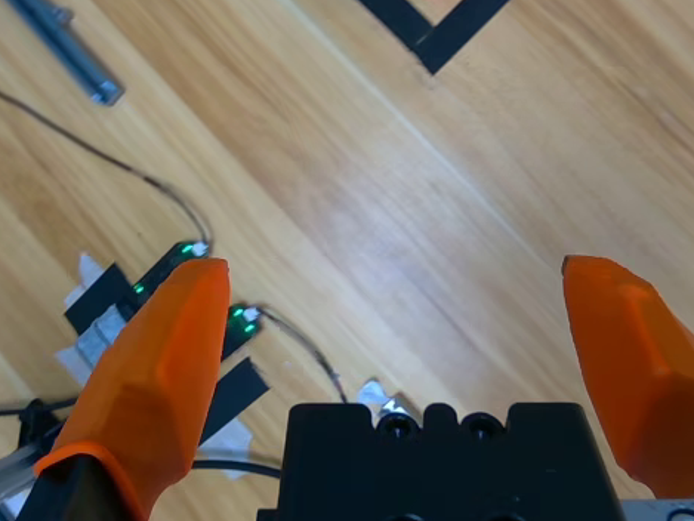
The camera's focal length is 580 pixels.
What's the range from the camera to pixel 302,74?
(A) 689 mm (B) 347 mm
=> B
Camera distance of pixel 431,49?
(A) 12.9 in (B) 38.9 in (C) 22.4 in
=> A
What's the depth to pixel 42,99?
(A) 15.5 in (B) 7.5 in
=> A
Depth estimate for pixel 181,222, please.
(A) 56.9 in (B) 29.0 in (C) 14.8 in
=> C
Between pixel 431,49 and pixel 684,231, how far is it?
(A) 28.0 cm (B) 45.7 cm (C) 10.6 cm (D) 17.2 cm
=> D
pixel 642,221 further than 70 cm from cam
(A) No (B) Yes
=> A
